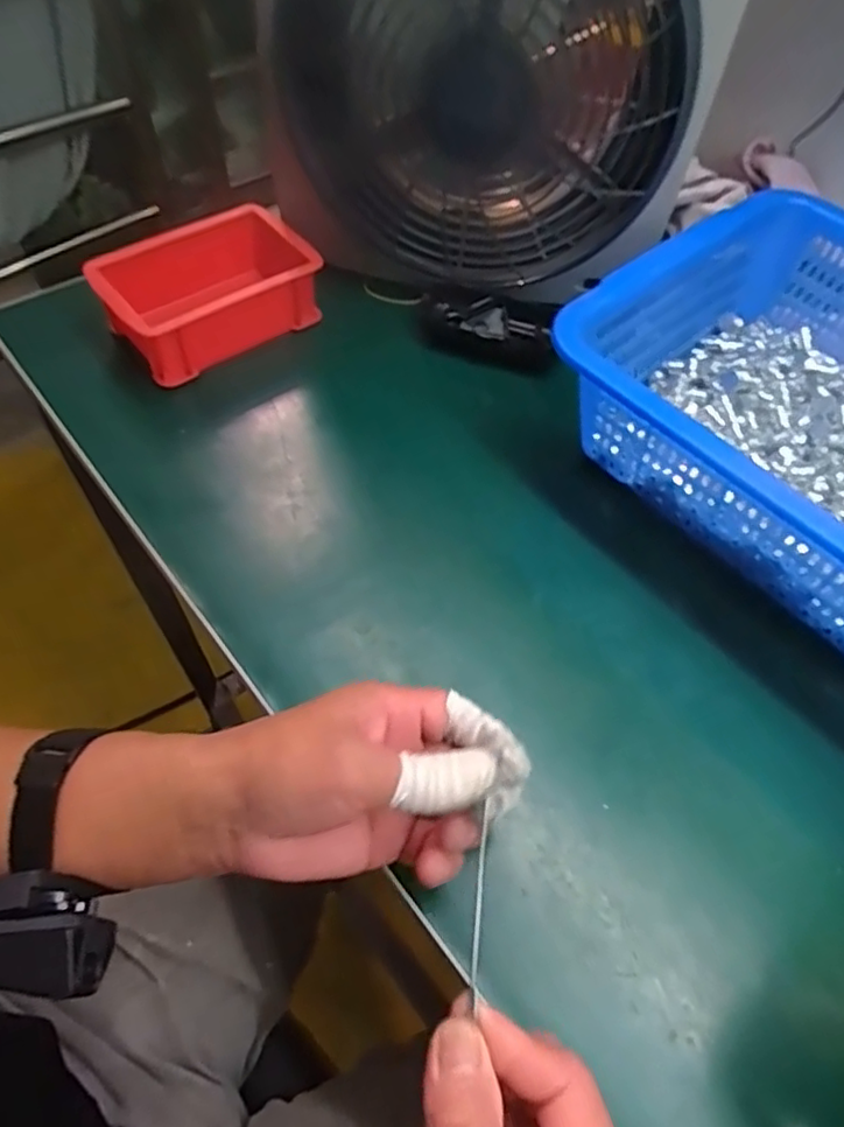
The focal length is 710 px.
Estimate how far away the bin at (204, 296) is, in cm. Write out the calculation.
Edges: (113, 332), (307, 242)
True span ~ 16.0 cm
Span in the image = sqrt((307 - 113)**2 + (332 - 242)**2) = 214 px
Depth = focal length * true span / span in the image = 710 * 16.0 / 214 = 53.1 cm
